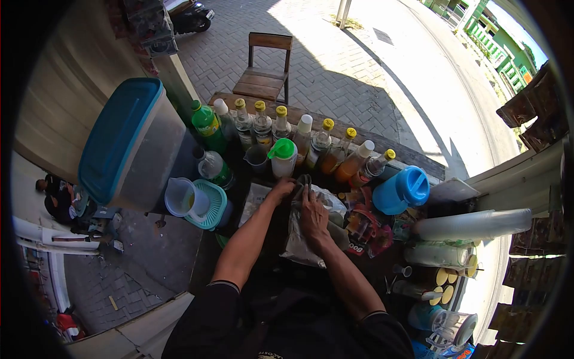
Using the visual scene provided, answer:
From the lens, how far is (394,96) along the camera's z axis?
2019 mm

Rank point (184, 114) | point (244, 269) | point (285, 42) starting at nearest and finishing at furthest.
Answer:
point (244, 269)
point (184, 114)
point (285, 42)

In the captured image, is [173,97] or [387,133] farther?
[387,133]

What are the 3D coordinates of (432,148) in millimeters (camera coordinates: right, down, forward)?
(1737, -418, 1800)

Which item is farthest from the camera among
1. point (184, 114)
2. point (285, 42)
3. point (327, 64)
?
point (327, 64)

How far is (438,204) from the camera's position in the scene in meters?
0.604

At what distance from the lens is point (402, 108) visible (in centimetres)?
195.7

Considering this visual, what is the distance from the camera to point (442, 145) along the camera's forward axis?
6.033 ft

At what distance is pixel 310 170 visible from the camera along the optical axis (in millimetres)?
681

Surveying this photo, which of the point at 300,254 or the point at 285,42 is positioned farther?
the point at 285,42

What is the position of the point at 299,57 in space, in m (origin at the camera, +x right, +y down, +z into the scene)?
(0.075, -1.626, 2.020)

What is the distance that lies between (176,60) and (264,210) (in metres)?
0.508

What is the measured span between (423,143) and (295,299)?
7.493 ft

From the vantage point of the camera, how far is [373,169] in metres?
0.516

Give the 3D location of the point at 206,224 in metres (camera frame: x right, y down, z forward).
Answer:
(-0.250, 0.124, 0.478)

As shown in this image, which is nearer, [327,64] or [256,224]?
[256,224]

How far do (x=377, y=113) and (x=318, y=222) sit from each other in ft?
6.320

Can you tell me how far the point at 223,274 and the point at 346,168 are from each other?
0.490m

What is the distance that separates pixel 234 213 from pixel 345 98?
1.855m

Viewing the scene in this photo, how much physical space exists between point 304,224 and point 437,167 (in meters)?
0.642

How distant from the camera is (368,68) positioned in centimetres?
209.9

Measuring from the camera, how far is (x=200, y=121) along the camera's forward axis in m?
0.487

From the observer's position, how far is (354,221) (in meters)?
0.643
